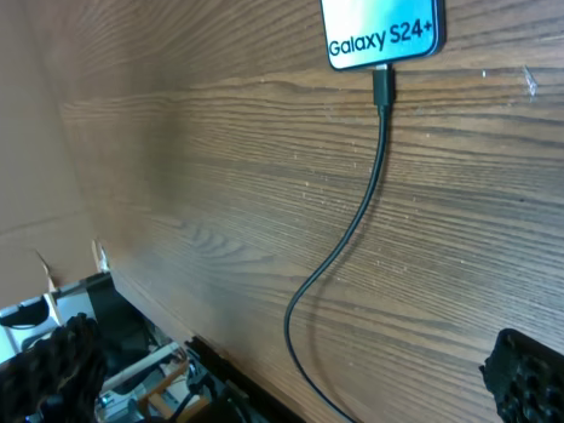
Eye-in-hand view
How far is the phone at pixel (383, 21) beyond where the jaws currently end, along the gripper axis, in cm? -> That'd be 15.6 centimetres.
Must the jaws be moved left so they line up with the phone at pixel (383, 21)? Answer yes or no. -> No
